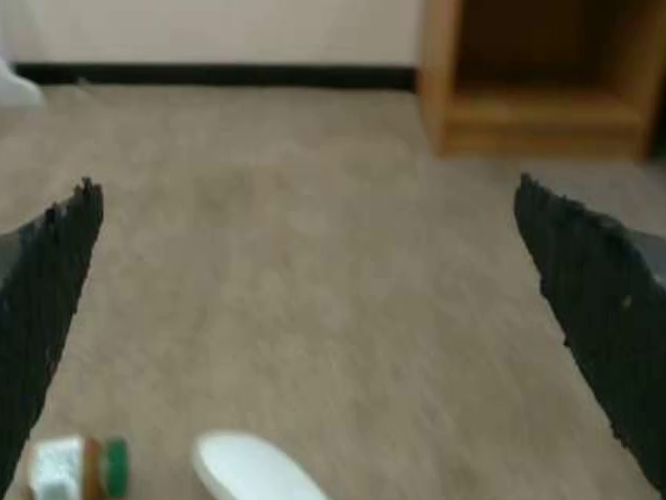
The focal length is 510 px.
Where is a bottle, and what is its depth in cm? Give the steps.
Pixel: (77, 476)
Opposite edges: (28, 482), (128, 468)
Span in pixels = √((128 - 28)² + (482 - 468)²) = 101 px
True span ≈ 9.4 cm
Depth = focal length · true span / span in pixels = 510 · 9.4 / 101 = 47.5 cm
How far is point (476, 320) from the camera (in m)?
0.69
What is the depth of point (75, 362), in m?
0.66
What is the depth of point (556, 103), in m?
1.05
